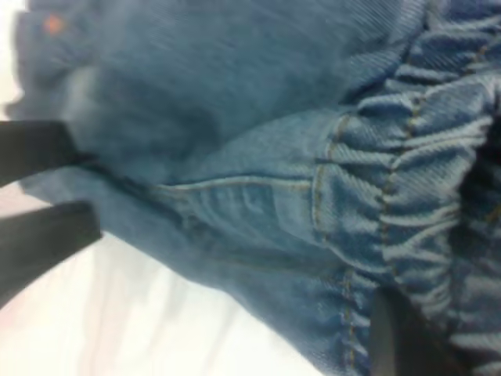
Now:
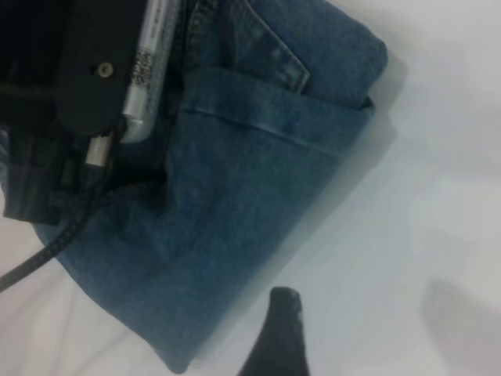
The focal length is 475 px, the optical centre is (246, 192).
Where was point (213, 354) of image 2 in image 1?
out of view
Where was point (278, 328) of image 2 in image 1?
on the gripper
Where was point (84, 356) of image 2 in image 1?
out of view
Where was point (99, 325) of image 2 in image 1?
out of view
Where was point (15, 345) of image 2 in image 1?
out of view
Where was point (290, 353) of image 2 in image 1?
on the gripper
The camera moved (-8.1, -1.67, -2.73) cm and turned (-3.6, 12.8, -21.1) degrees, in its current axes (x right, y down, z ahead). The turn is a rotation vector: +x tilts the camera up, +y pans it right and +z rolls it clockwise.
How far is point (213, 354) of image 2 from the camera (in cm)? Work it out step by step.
Match in image 1: out of view, so can't triangulate
Depth ≈ 30.4 cm
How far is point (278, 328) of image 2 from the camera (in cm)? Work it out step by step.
Match in image 1: it moves with the camera, so can't triangulate
Depth ≈ 10.1 cm
